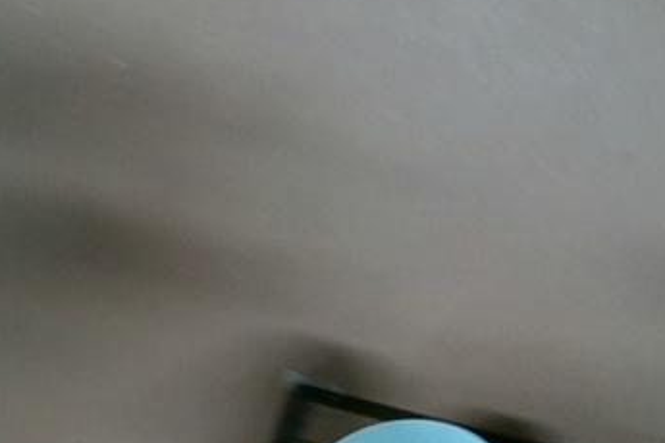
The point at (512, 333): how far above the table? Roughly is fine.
0.00 m
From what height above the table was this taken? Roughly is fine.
0.32 m
